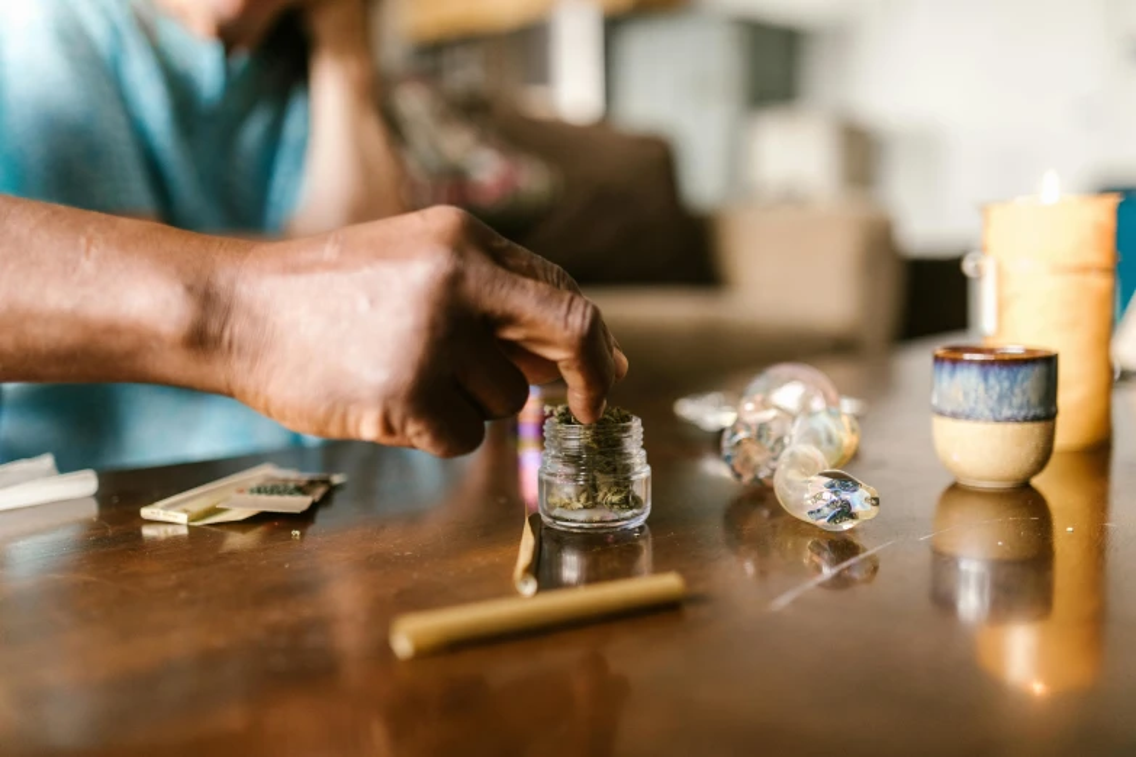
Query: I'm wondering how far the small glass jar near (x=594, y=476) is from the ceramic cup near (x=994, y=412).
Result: 19cm.
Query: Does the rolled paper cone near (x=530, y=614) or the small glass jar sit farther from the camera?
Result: The small glass jar.
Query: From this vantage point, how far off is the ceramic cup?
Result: 65cm.
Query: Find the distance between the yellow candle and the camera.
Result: 75cm.
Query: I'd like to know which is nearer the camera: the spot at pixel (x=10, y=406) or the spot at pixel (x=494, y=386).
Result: The spot at pixel (x=494, y=386).
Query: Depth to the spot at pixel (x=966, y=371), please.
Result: 66cm.
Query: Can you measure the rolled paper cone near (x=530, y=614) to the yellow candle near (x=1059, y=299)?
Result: 39cm.
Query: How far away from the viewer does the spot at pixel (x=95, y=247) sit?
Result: 58cm.
